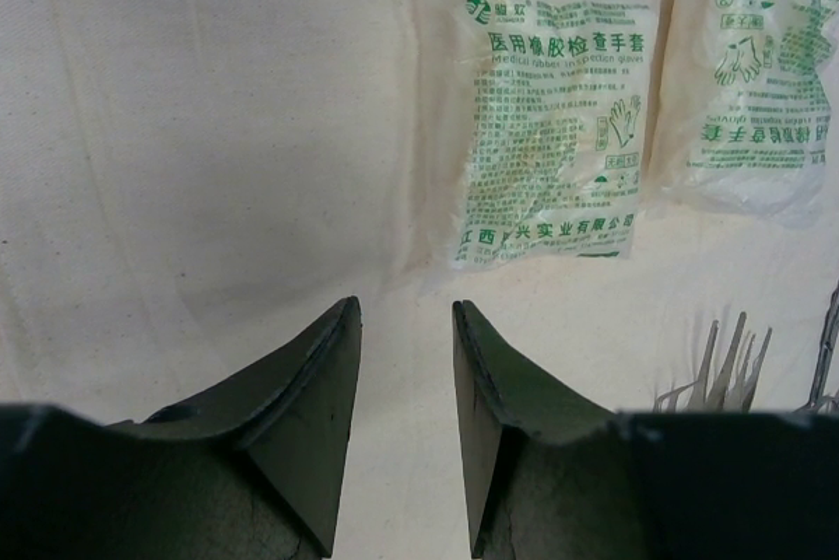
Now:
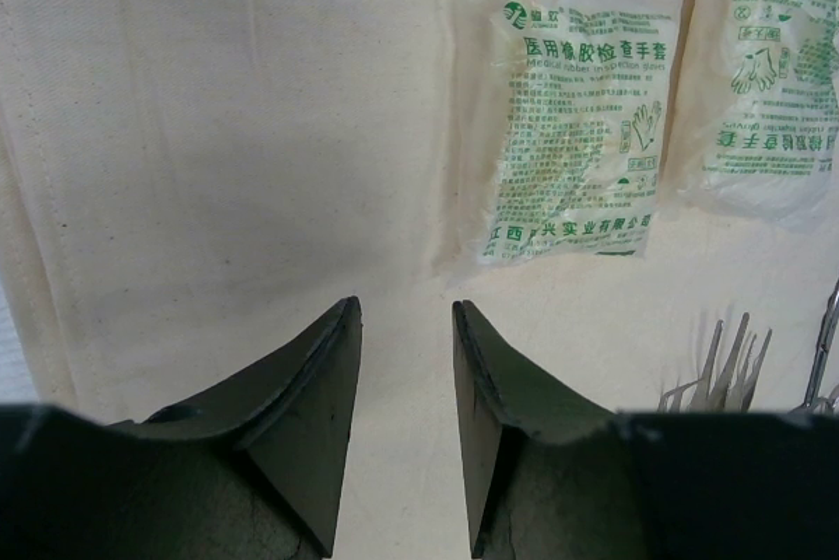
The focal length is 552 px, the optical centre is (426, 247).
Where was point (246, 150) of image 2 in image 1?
[197, 158]
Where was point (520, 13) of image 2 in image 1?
[484, 7]
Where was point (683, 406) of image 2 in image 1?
[679, 409]
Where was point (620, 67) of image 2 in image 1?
[593, 61]
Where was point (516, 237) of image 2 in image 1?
[489, 240]
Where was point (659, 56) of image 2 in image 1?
[636, 48]
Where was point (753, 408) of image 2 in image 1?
[754, 408]
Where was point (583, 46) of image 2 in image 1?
[553, 41]
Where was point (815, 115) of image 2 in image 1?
[800, 106]
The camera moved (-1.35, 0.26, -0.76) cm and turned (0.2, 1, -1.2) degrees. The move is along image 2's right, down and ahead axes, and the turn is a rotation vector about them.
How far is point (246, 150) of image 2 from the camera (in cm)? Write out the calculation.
Same point in image 1: (197, 158)
Lens distortion: small
Without the rotation = (197, 158) rotated by (-0.2, -1, 1.2) degrees = (188, 154)
Shift in x = 188 - 246 = -58 px
Pixels from centre = 188 - 426 = -238 px
Depth = (focal length * move right - pixels from centre * move ahead) / shift = (552 * (-1.35) - (-238) * (-0.76)) / (-58) = (-745.2 - 180.88) / (-58) = -926.08 / (-58) = 16.0 cm
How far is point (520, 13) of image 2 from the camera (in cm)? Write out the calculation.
Same point in image 1: (484, 7)
Lens distortion: small
Without the rotation = (484, 7) rotated by (-0.2, -1, 1.2) degrees = (479, 11)
Shift in x = 479 - 520 = -41 px
Pixels from centre = 479 - 426 = 53 px
Depth = (focal length * move right - pixels from centre * move ahead) / shift = (552 * (-1.35) - 53 * (-0.76)) / (-41) = (-745.2 - (-40.28)) / (-41) = -704.92 / (-41) = 17.2 cm
